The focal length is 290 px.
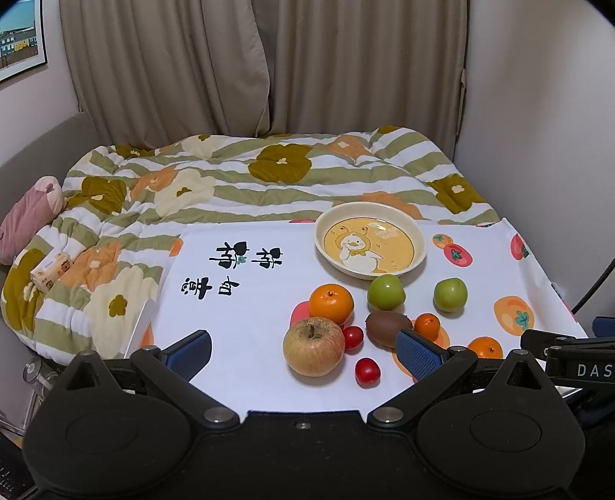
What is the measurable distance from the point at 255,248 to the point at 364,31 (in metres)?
1.258

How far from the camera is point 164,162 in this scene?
1236mm

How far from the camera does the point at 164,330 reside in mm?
387

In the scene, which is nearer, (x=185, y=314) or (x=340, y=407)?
(x=340, y=407)

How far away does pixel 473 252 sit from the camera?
48.9 cm

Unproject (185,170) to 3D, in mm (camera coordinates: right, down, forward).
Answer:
(-489, -399, 1075)

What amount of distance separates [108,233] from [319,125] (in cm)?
114.0

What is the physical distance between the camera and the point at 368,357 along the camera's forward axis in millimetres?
355

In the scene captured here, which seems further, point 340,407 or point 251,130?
point 251,130

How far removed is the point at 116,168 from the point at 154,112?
418 mm

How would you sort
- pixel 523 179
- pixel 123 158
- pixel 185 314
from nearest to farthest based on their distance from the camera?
pixel 185 314, pixel 523 179, pixel 123 158

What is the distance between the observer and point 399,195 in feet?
2.995

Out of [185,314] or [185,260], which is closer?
[185,314]

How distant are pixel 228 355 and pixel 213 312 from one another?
7.9 centimetres

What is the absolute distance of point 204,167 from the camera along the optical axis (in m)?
1.099

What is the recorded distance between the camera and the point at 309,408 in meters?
0.310

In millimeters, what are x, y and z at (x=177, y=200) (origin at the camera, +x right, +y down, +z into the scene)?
(-465, -246, 966)

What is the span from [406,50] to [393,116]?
38.7 cm

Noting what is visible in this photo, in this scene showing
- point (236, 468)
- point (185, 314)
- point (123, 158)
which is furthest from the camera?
point (123, 158)

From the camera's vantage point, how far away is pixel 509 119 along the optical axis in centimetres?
85.5

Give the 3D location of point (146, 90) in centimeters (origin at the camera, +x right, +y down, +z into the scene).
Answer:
(-85.3, -95.8, 116.6)

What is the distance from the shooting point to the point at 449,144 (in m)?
1.362

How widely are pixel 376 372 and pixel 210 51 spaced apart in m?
1.437
